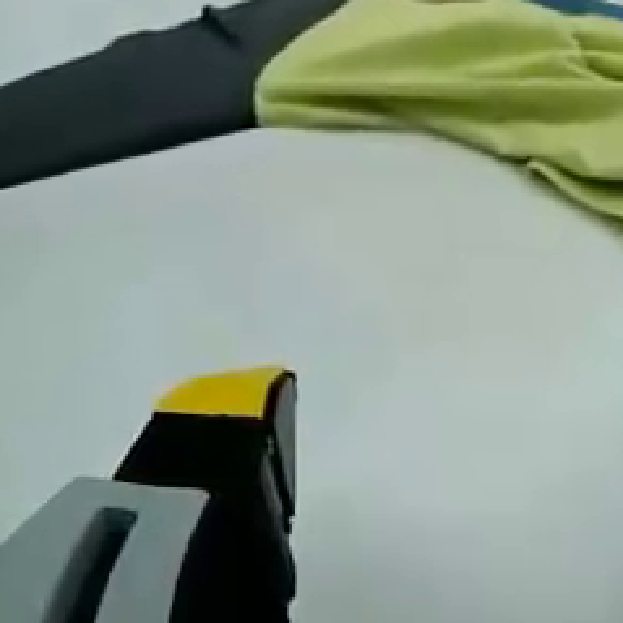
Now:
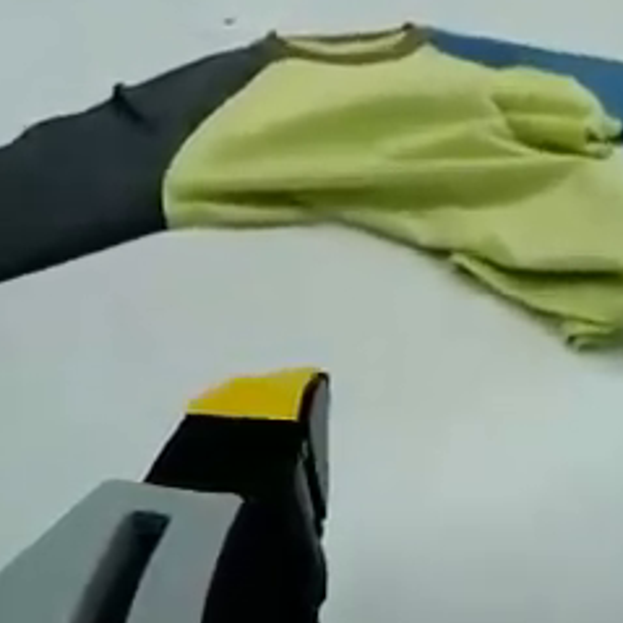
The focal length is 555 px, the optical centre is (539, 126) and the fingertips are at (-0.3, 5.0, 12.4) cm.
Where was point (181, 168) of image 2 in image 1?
[272, 75]
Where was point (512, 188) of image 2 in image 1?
[589, 109]
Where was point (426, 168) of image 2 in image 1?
[509, 86]
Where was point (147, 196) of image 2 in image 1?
[238, 98]
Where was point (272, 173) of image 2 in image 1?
[361, 84]
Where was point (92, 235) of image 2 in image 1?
[183, 130]
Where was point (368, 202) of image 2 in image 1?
[453, 112]
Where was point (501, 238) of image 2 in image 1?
[577, 150]
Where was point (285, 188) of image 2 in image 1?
[374, 97]
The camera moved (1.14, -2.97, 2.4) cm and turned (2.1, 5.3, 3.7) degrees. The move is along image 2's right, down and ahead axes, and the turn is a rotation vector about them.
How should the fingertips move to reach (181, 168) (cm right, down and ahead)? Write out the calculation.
Same point in image 1: (272, 75)
Lens distortion: too large to triangulate
Estimated depth ≈ 24.8 cm
Right of the camera ≈ -18.9 cm
Down from the camera ≈ 2.2 cm
Offset = (right, down, depth) - fingertips = (-18.9, 2.2, 24.8) - (-0.3, 5.0, 12.4) = (-18.6, -2.8, 12.4) cm
Between the fingers? no
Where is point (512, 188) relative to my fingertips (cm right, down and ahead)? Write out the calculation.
Same point in image 1: (589, 109)
Lens distortion: small
Corrected for the turn = (589, 109) rotated by (-2.1, -5.3, -3.7) degrees = (537, 128)
Shift in y = 128 - 188 = -60 px
Pixels from centre = 128 - 126 = 2 px
Depth = (focal length * move down - pixels from centre * move ahead) / shift = (555 * (-2.97) - 2 * 2.4) / (-60) = (-1648.35 - 4.8) / (-60) = -1653.15 / (-60) = 27.6 cm
Right of the camera = (x - centre x) * depth / focal length = (512 - 539) * 27.6 / 555 = -1.3 cm
Down from the camera = (y - centre y) * depth / focal length = (188 - 126) * 27.6 / 555 = 3.1 cm
Offset = (right, down, depth) - fingertips = (-1.3, 3.1, 27.6) - (-0.3, 5.0, 12.4) = (-1.0, -1.9, 15.2) cm
Between the fingers? no
